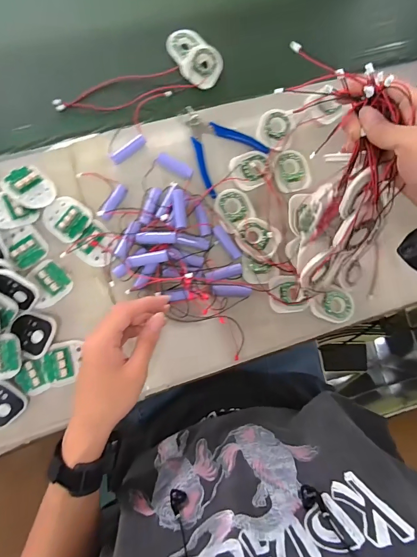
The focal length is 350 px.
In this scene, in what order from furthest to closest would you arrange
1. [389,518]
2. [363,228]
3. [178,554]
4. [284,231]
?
[284,231]
[363,228]
[178,554]
[389,518]

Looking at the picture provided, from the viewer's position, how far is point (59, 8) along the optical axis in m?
0.66

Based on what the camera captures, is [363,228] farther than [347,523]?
Yes

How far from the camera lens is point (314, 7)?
661 mm

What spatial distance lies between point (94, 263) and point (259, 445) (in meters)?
0.29

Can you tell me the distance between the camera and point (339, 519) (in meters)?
0.25

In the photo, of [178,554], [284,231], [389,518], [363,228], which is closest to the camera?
[389,518]

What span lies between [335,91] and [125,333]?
32.1 cm

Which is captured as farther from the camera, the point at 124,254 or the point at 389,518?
the point at 124,254

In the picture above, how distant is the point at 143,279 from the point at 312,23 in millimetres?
615

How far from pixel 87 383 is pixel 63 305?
0.437 ft

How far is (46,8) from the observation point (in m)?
0.66

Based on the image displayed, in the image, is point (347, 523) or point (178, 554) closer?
point (347, 523)

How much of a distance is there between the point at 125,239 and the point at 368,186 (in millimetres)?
274

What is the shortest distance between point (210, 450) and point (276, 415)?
106 mm

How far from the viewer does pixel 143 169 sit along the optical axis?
466 mm

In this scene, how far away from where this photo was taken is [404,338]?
1.16 m

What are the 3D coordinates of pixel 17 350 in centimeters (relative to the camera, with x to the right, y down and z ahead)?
(-22.0, 8.3, 40.6)

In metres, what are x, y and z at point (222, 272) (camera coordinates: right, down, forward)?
(0.018, -0.008, 0.444)

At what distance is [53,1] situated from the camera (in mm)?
653

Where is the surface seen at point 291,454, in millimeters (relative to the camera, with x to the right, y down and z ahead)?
(89, 187, 376)

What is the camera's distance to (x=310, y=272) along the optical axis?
401 mm

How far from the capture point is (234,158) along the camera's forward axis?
0.48 meters
